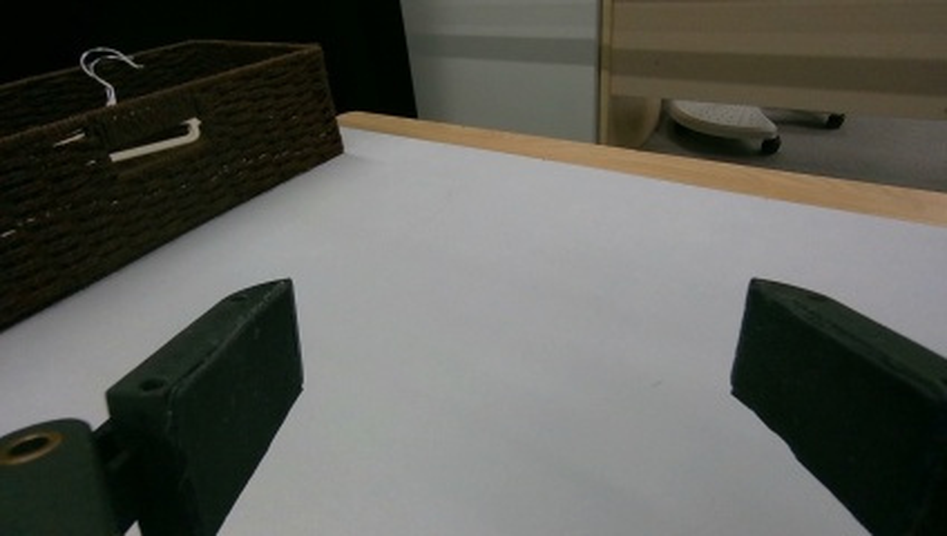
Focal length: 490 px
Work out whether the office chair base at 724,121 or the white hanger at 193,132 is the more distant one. the office chair base
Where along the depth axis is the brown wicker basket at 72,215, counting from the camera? 37.4 centimeters
